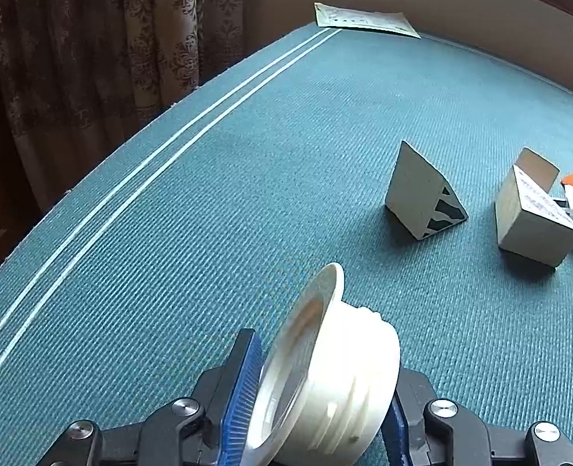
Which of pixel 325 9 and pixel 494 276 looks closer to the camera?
pixel 494 276

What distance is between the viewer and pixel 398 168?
6.43 inches

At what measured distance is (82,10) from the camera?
0.524 m

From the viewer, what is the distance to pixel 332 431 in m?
0.069

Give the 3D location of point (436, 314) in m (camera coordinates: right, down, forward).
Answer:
(0.063, 0.034, 0.139)

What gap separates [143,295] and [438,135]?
0.730 feet

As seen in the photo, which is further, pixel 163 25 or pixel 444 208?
pixel 163 25

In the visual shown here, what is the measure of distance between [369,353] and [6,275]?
0.179 meters

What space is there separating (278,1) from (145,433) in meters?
0.702

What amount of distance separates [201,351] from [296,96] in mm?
210

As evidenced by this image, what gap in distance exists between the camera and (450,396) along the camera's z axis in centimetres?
11.4

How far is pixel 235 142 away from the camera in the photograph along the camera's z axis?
0.719 ft

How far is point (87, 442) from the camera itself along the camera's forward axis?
0.061 metres

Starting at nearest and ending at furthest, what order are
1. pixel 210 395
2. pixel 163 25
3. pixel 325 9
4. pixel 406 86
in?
pixel 210 395 < pixel 406 86 < pixel 325 9 < pixel 163 25

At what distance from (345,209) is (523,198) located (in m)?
0.093

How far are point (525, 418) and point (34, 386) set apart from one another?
0.652 feet

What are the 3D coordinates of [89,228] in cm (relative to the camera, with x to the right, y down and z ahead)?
(-10.3, -0.3, 16.6)

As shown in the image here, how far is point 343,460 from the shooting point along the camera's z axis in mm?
71

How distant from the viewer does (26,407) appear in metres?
0.101

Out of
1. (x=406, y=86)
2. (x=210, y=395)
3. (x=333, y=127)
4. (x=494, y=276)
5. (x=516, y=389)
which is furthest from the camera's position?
(x=406, y=86)

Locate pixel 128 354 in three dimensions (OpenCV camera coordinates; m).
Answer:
(-0.062, 0.046, 0.123)

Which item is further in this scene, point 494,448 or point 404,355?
point 404,355

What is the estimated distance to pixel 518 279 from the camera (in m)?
0.152
